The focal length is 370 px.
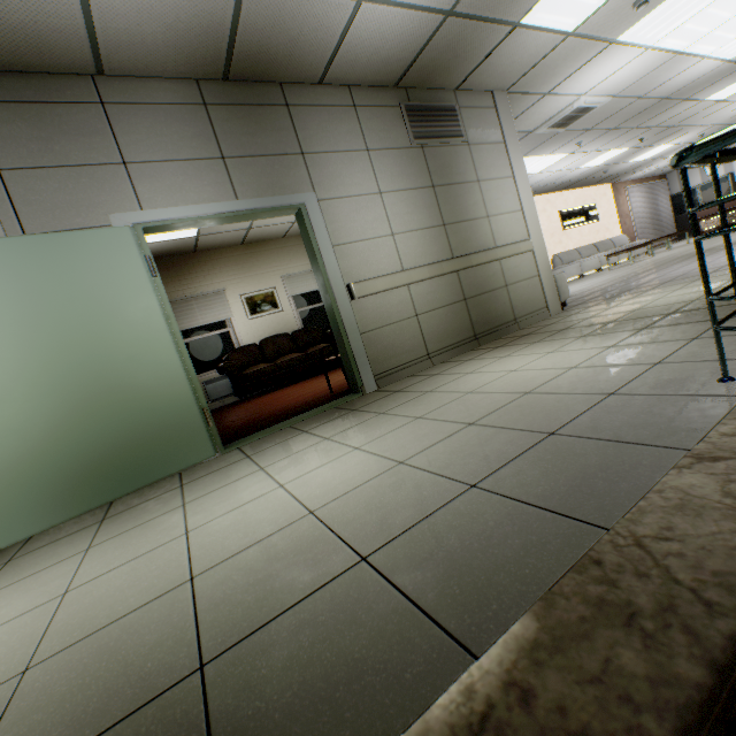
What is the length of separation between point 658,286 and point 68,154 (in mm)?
6715

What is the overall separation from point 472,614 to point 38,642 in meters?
1.52

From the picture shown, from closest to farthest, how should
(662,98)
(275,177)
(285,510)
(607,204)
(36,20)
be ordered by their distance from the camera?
(285,510) → (36,20) → (275,177) → (662,98) → (607,204)

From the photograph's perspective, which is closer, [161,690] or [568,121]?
[161,690]

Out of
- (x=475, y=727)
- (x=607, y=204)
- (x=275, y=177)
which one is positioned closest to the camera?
(x=475, y=727)

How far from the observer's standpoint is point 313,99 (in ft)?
12.8

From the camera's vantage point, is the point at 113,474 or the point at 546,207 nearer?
the point at 113,474

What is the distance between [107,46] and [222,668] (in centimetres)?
402

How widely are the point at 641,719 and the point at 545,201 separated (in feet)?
51.9

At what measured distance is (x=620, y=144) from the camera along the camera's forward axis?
394 inches

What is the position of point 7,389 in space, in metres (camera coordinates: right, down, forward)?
(-2.46, 0.15, 2.51)

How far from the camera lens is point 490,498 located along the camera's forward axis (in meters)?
1.29

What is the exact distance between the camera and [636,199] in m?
16.3

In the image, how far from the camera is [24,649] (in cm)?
128

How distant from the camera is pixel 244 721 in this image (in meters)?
0.77

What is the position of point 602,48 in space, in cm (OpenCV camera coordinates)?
(317, -432, 498)

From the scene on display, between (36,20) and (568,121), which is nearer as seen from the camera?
(36,20)

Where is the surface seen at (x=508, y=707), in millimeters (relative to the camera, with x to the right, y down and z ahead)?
(244, 590, 639)

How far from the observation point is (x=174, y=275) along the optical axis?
7680 mm

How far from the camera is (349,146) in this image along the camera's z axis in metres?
4.08

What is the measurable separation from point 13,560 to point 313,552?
224 cm

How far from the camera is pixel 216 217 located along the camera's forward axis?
340 centimetres

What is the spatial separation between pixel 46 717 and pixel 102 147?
3.65 m
